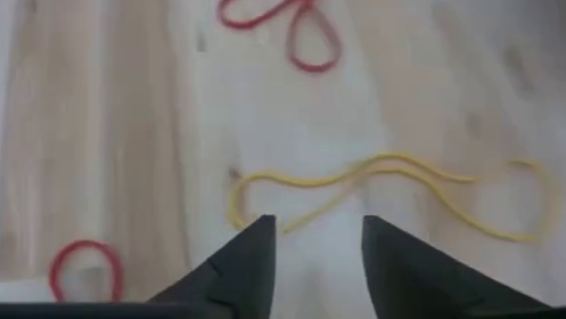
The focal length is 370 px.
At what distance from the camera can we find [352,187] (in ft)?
0.552

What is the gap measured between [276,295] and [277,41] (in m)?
0.126

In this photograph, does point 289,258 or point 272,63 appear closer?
point 289,258

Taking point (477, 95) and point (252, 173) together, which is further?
point (477, 95)

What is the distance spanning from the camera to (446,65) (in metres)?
0.196

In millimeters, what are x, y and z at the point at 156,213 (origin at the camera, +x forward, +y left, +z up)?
(159, 55, -23)

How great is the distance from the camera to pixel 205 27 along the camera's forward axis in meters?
0.197

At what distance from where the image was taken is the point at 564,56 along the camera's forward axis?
0.202 metres

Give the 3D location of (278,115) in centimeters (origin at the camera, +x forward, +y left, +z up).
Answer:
(18.0, 0.2, 2.1)

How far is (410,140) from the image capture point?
0.178m

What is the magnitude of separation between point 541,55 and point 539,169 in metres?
0.070

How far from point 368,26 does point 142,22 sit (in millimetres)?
121

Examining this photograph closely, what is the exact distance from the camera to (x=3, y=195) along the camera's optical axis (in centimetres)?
15.9

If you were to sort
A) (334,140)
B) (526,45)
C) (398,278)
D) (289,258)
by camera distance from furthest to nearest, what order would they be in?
1. (526,45)
2. (334,140)
3. (289,258)
4. (398,278)

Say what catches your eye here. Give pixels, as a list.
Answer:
- yellow band [395, 171]

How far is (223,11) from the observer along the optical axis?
0.660 ft

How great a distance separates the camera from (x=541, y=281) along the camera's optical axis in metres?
0.157

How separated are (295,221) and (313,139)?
0.041 metres
